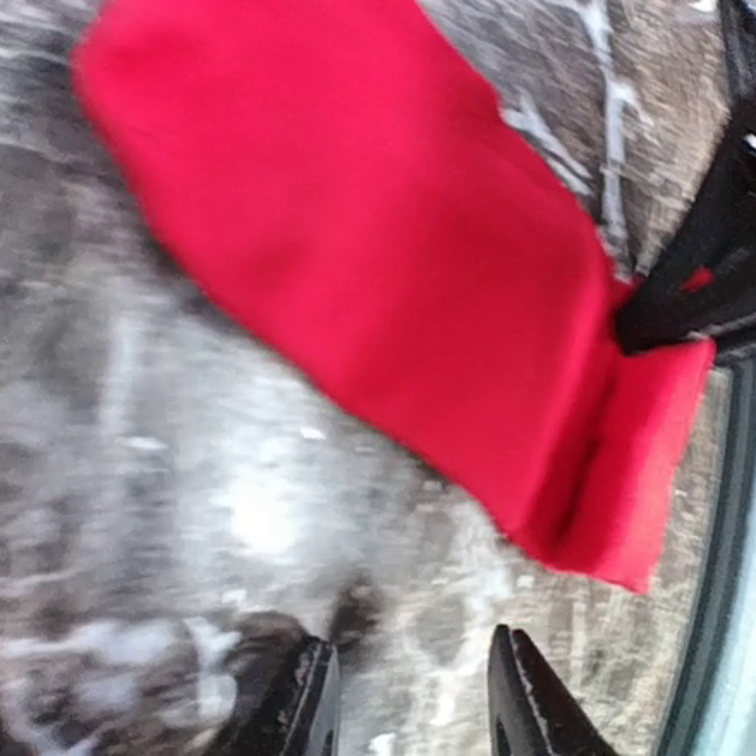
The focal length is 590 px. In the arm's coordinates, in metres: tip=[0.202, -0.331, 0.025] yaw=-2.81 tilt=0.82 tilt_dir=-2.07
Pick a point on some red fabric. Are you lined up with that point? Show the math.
Red fabric: at (317, 155)
Where the gripper would land if it went straight down: (362, 629)
Offset right in the image ≈ -0.013 m
Offset up in the image ≈ 0.084 m
Image right, in the arm's axes = (cos(yaw), sin(yaw)) = (cos(-2.81), sin(-2.81)) = (-0.946, -0.326)
Image up, in the arm's axes = (-sin(yaw), cos(yaw)) = (0.326, -0.946)
Move = offset right × image right + offset up × image up = -0.013 × (-0.946, -0.326) + 0.084 × (0.326, -0.946) = (0.040, -0.075) m
New position = tip + move = (0.202, -0.331) + (0.040, -0.075) = (0.242, -0.406) m
Distance to move = √(0.040² + (-0.075)²) = 0.085 m
Lined up (within 0.02 m)? 0.085 ≥ 0.02, so no
